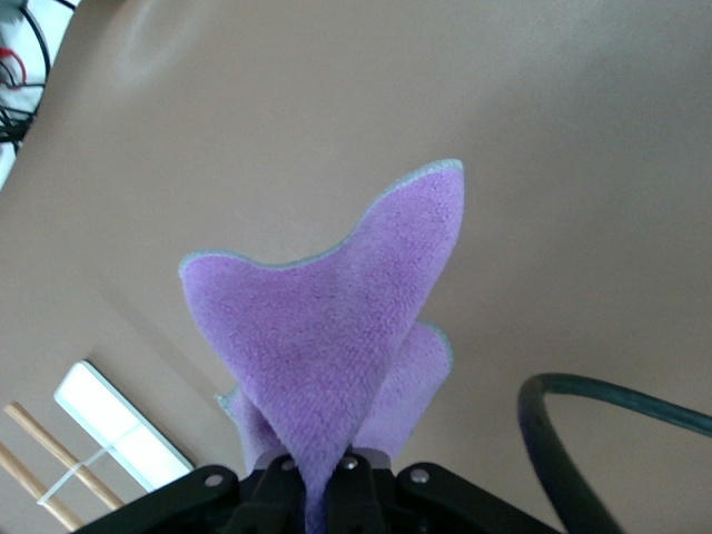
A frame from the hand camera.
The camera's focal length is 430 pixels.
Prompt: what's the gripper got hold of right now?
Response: it's holding a fuzzy purple cloth with a pale blue edge.

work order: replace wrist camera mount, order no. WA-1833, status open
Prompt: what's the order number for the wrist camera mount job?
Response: the order number is WA-1833.

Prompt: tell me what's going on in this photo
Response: a black gripper is pinching a purple cloth in front of a plain beige-grey surface, with a bright rectangular light, wooden rods and a dark cable around it.

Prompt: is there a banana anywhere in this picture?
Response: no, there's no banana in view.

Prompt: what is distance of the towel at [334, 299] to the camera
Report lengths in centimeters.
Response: ~15.6 cm

